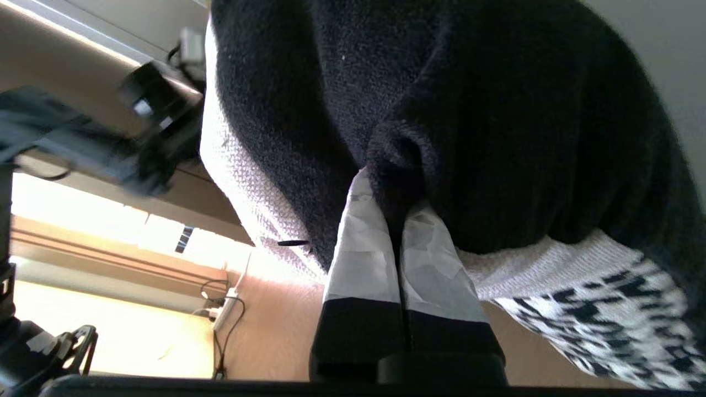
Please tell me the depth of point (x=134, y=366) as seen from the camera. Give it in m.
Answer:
1.385
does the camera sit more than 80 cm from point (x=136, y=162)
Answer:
No
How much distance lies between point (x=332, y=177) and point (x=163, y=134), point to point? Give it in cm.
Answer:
39.1
